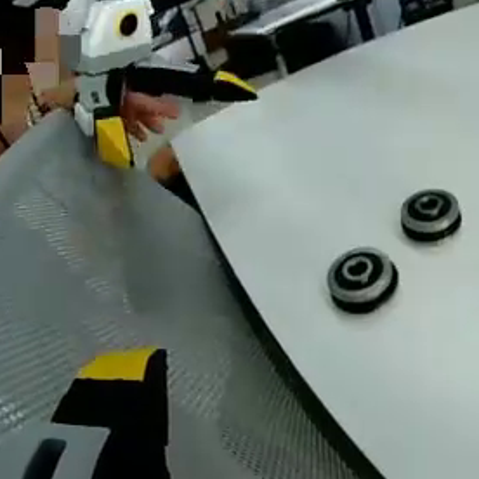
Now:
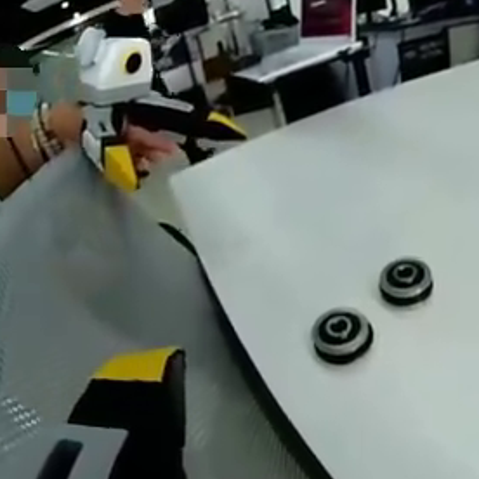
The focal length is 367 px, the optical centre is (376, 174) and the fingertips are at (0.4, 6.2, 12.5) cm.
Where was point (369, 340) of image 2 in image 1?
[393, 283]
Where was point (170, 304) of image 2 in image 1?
[172, 265]
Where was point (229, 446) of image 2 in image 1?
[241, 417]
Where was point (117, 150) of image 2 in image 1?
[110, 123]
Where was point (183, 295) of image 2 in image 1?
[186, 255]
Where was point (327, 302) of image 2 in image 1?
[344, 245]
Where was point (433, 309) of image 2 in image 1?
[461, 244]
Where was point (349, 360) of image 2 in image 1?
[371, 307]
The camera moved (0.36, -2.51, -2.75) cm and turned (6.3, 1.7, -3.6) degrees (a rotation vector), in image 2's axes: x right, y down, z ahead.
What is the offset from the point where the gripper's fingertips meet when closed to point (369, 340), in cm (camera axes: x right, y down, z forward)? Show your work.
In image 1: (393, 283)
Lens distortion: too large to triangulate
Depth ~ 23.7 cm
Right of the camera ~ -0.5 cm
Down from the camera ~ 11.5 cm
From the fingertips = (right, down, depth) - fingertips = (-0.5, 11.5, 23.7) - (0.4, 6.2, 12.5) = (-0.9, 5.3, 11.2) cm
Between the fingers? no
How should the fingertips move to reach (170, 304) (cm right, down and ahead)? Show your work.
In image 1: (172, 265)
Lens distortion: too large to triangulate
Depth ~ 27.6 cm
Right of the camera ~ -18.3 cm
Down from the camera ~ 11.6 cm
From the fingertips = (right, down, depth) - fingertips = (-18.3, 11.6, 27.6) - (0.4, 6.2, 12.5) = (-18.7, 5.4, 15.1) cm
Between the fingers? no
